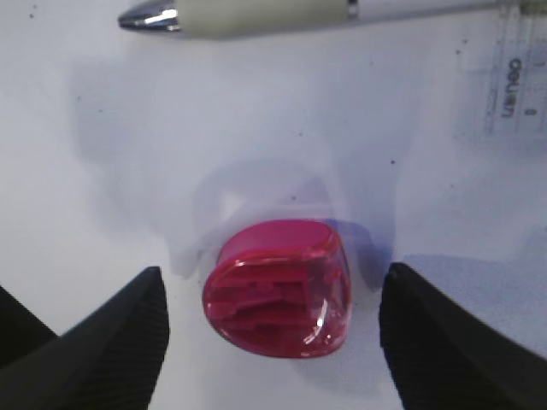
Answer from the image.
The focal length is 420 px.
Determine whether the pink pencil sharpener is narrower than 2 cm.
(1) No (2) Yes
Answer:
(1) No
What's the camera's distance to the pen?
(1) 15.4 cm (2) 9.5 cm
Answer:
(2) 9.5 cm
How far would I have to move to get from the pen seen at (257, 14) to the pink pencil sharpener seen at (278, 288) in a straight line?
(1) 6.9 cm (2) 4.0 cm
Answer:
(1) 6.9 cm
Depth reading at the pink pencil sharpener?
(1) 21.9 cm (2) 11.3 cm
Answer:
(2) 11.3 cm
